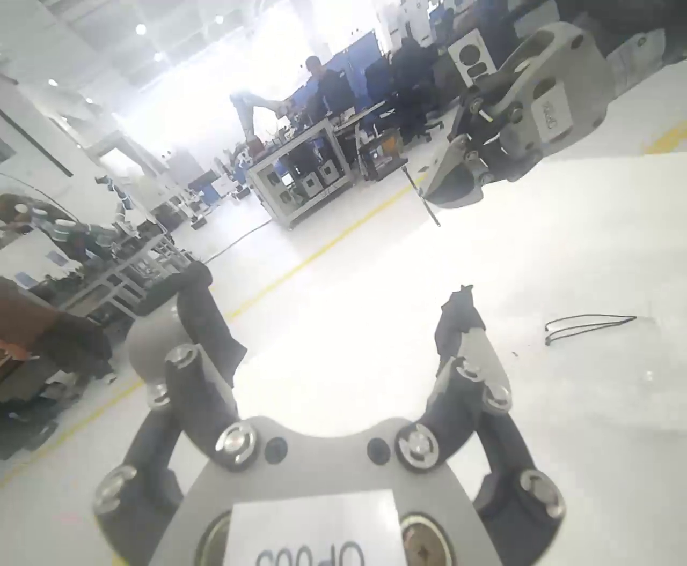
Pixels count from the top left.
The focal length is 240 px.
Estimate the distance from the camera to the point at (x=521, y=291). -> 15.5 inches
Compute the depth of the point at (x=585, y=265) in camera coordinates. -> 14.7 inches
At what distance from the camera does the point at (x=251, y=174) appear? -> 117.7 inches
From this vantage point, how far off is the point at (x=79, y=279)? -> 129.6 inches
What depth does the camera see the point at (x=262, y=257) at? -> 125.4 inches
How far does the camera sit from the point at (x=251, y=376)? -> 22.1 inches
